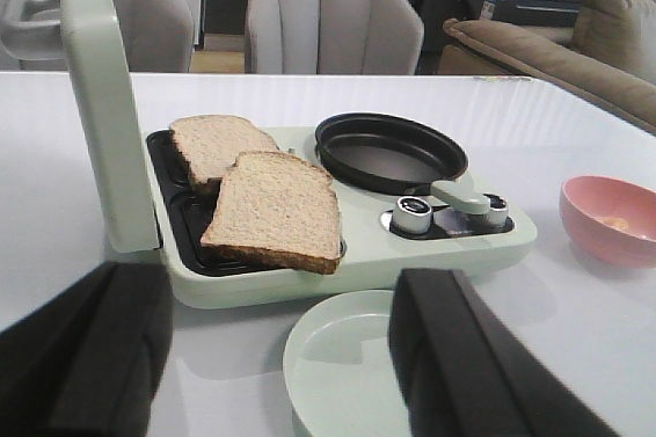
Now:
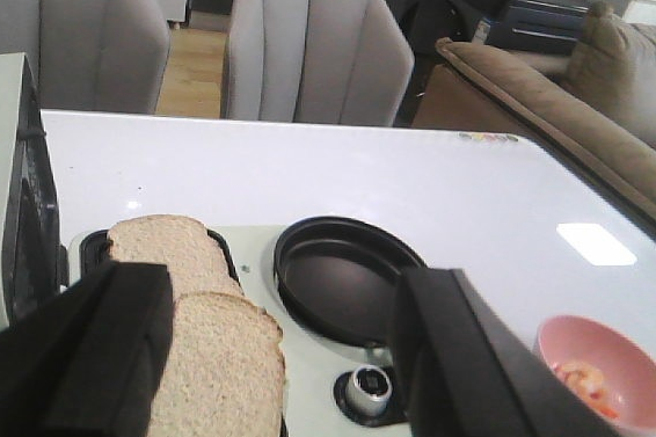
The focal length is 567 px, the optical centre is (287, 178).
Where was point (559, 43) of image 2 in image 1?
[563, 16]
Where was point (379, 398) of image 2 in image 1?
[423, 214]
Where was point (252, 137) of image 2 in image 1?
[281, 84]
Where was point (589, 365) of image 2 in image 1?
[616, 217]
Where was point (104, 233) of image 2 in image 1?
[165, 131]
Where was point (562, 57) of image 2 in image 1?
[568, 28]
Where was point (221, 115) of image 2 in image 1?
hidden
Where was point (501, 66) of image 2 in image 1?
[508, 36]
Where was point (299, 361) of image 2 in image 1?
[348, 204]
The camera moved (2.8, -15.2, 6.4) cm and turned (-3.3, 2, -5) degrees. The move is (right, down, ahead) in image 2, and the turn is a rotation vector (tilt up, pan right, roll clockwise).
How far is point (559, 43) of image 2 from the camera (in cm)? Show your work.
Match in image 1: (563, 16)
Lens distortion: small
Corrected for the turn = (563, 16) rotated by (3.3, -2, 5) degrees = (558, 7)
Disparity in y = 7 − 43 = -36 px
Pixels from centre = 7 − 178 = -171 px
Depth = (focal length × move down − pixels from centre × move ahead) ÷ disparity = (567 × (-15.2) − (-171) × 6.4) ÷ (-36) = (-8618.4 − (-1094.4)) ÷ (-36) = -7524 ÷ (-36) = 209.0 cm
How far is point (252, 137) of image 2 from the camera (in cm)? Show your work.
Match in image 1: (281, 84)
Lens distortion: small
Corrected for the turn = (281, 84) rotated by (3.3, -2, 5) degrees = (271, 49)
Disparity in y = 49 − 137 = -88 px
Pixels from centre = 49 − 178 = -129 px
Depth = (focal length × move down − pixels from centre × move ahead) ÷ disparity = (567 × (-15.2) − (-129) × 6.4) ÷ (-88) = (-8618.4 − (-825.6)) ÷ (-88) = -7792.8 ÷ (-88) = 88.6 cm
